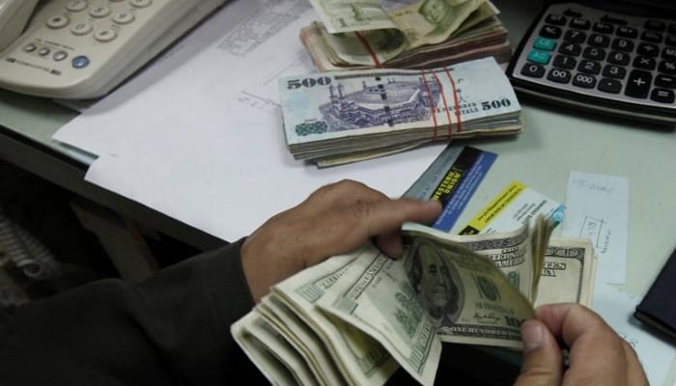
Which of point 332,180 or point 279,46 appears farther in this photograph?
point 279,46

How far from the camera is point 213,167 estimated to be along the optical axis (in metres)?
0.62

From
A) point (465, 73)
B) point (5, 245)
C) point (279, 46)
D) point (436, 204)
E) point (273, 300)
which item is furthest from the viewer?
point (5, 245)

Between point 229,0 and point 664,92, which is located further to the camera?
point 229,0

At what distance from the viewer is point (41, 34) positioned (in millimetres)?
744

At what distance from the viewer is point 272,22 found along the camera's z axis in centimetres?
80

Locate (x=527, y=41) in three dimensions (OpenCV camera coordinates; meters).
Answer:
(0.19, -0.15, 0.65)

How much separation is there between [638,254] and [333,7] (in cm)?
40

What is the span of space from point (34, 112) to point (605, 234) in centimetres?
61

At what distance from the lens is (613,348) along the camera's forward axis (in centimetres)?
40

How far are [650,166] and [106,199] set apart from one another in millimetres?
520

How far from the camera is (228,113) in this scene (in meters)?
0.68

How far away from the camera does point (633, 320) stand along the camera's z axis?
45 centimetres

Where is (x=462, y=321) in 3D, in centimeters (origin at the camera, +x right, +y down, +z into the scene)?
(9, 9, 47)

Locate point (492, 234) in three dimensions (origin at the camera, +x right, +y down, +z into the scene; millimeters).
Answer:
(115, 30, 471)

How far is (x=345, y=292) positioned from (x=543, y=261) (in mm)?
136

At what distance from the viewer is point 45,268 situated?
103cm

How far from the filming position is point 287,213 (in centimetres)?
53

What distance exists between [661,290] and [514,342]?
110mm

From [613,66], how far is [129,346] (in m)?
0.50

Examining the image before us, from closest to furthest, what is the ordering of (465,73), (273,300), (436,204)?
(273,300), (436,204), (465,73)

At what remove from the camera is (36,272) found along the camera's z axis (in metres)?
1.02
